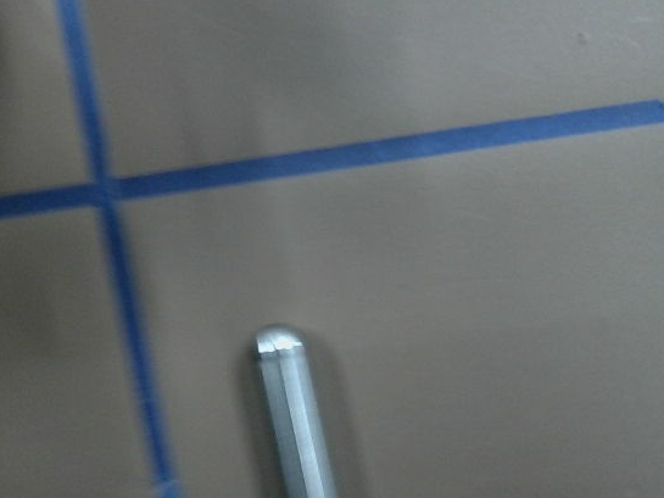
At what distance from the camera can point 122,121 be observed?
9.45 inches

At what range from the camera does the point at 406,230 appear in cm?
23.7

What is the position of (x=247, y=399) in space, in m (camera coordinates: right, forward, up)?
(-0.037, 0.247, -0.066)

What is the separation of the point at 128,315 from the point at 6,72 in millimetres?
115

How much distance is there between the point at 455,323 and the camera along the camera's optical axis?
239 millimetres

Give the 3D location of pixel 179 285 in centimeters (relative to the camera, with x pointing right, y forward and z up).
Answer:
(-6.6, 24.5, -1.6)

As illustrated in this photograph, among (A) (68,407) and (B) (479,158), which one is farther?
(A) (68,407)

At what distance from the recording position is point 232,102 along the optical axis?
0.776 ft

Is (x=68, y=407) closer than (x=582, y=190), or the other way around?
(x=582, y=190)

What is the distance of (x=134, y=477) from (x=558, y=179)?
0.23 metres

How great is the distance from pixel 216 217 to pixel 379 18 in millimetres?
105

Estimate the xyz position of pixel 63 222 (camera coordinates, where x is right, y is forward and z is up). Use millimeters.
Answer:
(-116, 246, 12)

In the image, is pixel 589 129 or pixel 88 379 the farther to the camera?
pixel 88 379

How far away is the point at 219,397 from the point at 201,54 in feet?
0.48

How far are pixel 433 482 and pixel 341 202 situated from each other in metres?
0.13

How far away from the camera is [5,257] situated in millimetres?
249

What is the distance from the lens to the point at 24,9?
0.782 ft

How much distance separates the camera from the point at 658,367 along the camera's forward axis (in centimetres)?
23.5

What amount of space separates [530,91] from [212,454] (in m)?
0.20

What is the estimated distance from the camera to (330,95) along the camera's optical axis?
234 mm

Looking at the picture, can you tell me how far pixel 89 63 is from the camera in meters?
0.24
